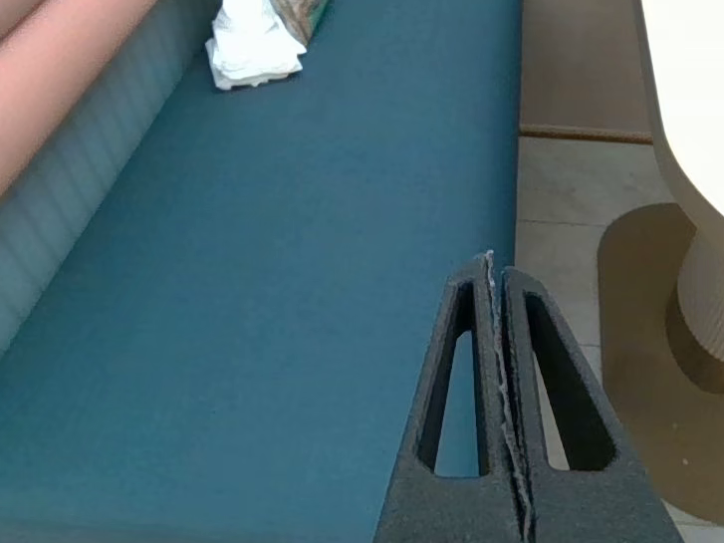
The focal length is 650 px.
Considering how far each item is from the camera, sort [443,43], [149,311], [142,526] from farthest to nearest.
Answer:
[443,43]
[149,311]
[142,526]

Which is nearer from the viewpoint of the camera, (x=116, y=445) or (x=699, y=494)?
(x=116, y=445)

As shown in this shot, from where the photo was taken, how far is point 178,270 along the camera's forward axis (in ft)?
2.556

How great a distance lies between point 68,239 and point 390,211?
0.394 metres

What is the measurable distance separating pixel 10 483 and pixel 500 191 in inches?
24.73

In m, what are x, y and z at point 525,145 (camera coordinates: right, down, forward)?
(0.405, -0.308, 1.579)

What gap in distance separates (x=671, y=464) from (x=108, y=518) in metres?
0.811

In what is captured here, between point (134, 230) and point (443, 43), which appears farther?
point (443, 43)

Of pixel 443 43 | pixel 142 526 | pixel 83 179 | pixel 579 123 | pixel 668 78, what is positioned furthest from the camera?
pixel 579 123

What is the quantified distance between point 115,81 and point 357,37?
1.350ft

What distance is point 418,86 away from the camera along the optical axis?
1008 mm

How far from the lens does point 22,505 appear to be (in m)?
0.618

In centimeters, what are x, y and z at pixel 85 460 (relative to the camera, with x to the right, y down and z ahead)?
(-25.6, 17.7, 62.4)

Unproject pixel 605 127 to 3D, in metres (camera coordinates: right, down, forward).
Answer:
(0.610, -0.361, 1.578)

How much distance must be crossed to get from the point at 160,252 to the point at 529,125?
3.689 ft

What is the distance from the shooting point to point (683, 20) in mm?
493

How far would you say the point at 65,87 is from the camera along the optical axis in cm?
72.5

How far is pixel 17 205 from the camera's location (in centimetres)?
75.1

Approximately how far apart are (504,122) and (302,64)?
1.152ft

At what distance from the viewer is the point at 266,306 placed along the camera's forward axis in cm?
72.5

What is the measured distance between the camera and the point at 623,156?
151.3 centimetres

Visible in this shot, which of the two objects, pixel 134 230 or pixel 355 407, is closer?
pixel 355 407

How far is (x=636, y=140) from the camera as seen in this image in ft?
5.101
